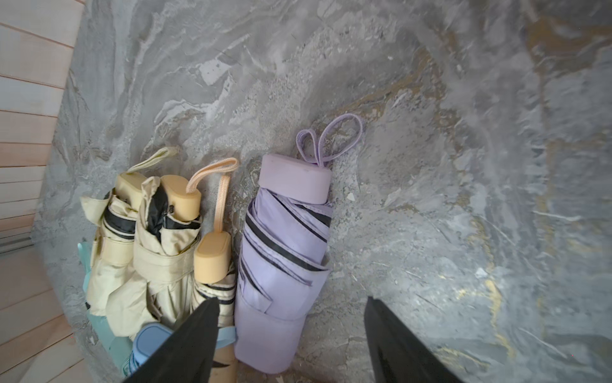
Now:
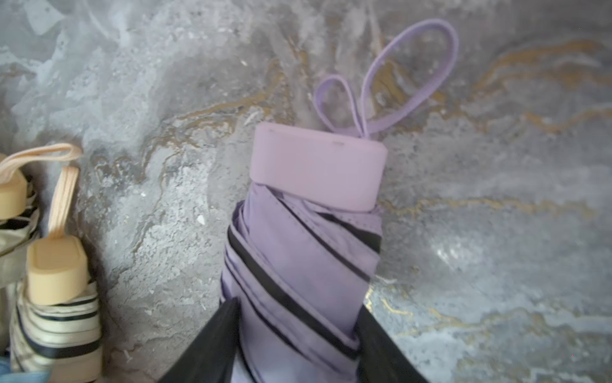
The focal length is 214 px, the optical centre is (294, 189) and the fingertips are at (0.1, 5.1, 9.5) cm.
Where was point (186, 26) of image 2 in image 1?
[335, 45]
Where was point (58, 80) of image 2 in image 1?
[223, 112]
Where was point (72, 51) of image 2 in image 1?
[236, 89]
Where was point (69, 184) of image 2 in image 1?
[223, 191]
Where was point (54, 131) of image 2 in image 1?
[217, 152]
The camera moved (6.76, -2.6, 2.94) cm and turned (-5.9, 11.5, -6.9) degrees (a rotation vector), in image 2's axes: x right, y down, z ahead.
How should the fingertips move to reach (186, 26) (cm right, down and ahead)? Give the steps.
Same point in image 1: (335, 45)
Lens distortion: small
With the camera's turn undone = (335, 45) rotated by (5.9, -11.5, 6.9) degrees = (312, 19)
Parallax in x = 312 - 186 = 126 px
Pixels from centre = 312 - 294 = 18 px
Depth = (focal length × move right - pixels from centre × move ahead) / parallax = (214 × 6.76 - 18 × 2.94) / 126 = (1446.64 - 52.92) / 126 = 1393.72 / 126 = 11.1 cm
Right of the camera ≈ -5.6 cm
Down from the camera ≈ -7.9 cm
From the fingertips = (right, down, depth) - fingertips = (-5.6, -7.9, 11.1) - (0.1, 5.1, 9.5) = (-5.7, -13.0, 1.6) cm
Would closing now pinch that exact spot? no
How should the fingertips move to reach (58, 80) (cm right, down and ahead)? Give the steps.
Same point in image 1: (223, 112)
Lens distortion: small
With the camera's turn undone = (223, 112) rotated by (5.9, -11.5, 6.9) degrees = (179, 65)
Parallax in x = 179 - 58 = 121 px
Pixels from centre = 179 - 294 = -115 px
Depth = (focal length × move right - pixels from centre × move ahead) / parallax = (214 × 6.76 - (-115) × 2.94) / 121 = (1446.64 - (-338.1)) / 121 = 1784.74 / 121 = 14.7 cm
Right of the camera ≈ -16.2 cm
Down from the camera ≈ -7.0 cm
From the fingertips = (right, down, depth) - fingertips = (-16.2, -7.0, 14.7) - (0.1, 5.1, 9.5) = (-16.3, -12.1, 5.2) cm
Would closing now pinch that exact spot? no
